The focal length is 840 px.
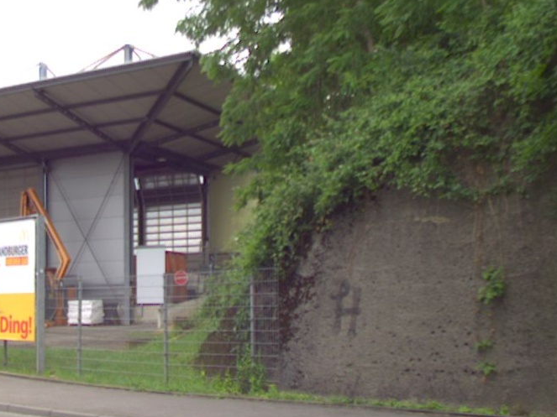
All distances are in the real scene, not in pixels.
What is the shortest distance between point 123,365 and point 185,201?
4000cm

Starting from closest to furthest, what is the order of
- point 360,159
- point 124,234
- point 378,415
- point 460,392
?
point 378,415
point 460,392
point 360,159
point 124,234

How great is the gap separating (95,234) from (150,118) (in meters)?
7.15

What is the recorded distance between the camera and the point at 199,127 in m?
38.1

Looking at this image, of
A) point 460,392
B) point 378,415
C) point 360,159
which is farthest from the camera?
point 360,159

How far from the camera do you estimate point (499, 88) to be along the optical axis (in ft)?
40.9

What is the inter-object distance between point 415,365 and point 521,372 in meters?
1.38

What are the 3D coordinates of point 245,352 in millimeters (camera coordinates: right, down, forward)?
(-557, 2357, 14174)

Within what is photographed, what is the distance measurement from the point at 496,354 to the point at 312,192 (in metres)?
3.67

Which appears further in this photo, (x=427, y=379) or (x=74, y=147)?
(x=74, y=147)

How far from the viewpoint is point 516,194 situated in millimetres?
12074

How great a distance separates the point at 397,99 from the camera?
1329 cm

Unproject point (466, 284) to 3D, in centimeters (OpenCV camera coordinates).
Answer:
(250, 102, 1215)

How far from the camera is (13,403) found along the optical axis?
12.8m

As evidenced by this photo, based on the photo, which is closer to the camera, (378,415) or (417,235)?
(378,415)

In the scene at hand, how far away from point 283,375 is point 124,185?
1014 inches

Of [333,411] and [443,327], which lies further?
[443,327]

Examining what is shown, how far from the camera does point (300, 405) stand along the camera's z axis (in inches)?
469

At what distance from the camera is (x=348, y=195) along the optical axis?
13.3 meters

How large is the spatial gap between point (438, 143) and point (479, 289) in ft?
6.75

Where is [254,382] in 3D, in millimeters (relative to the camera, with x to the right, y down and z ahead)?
(-409, 2781, 13807)

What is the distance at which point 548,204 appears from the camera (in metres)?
11.9

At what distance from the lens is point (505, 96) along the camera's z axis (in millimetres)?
12365
